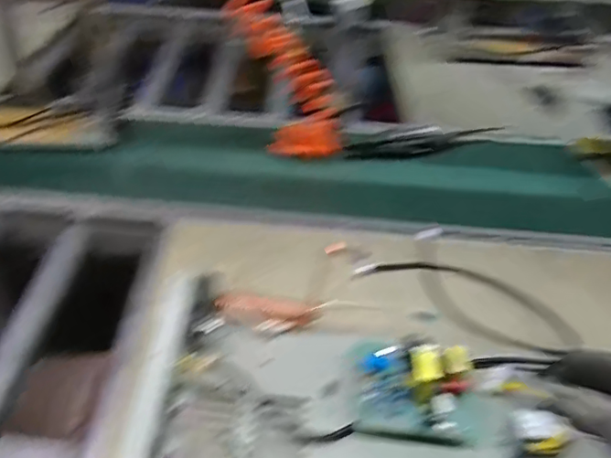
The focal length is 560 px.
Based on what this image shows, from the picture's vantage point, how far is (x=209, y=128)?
1.085 meters

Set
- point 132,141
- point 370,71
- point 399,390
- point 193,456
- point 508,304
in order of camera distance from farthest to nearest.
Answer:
point 370,71, point 132,141, point 508,304, point 399,390, point 193,456

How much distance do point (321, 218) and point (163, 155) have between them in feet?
1.111

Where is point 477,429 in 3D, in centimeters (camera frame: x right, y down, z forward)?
(17.2, 20.5, 56.9)

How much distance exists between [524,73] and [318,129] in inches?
22.09

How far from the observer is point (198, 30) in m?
1.509

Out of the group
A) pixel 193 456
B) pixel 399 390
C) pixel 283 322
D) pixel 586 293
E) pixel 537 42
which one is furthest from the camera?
pixel 537 42

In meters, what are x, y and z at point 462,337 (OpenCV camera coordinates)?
(0.203, 0.145, 0.744)

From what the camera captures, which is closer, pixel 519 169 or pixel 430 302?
pixel 430 302

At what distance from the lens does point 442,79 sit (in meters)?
1.450

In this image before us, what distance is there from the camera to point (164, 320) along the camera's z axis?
597mm

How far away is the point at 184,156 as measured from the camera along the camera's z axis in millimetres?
1031

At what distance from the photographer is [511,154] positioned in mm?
1087

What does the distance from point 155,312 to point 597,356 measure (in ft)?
1.386

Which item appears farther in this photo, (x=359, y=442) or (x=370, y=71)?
(x=370, y=71)

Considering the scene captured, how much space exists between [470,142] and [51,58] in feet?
2.729

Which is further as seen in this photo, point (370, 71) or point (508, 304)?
point (370, 71)

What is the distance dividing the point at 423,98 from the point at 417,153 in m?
0.481

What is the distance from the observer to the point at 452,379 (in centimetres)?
58.9

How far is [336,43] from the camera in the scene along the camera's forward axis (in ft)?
2.677

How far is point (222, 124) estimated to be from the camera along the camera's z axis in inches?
44.14

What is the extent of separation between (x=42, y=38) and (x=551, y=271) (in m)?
1.005

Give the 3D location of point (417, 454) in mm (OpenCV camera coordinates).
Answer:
(111, 227, 552)
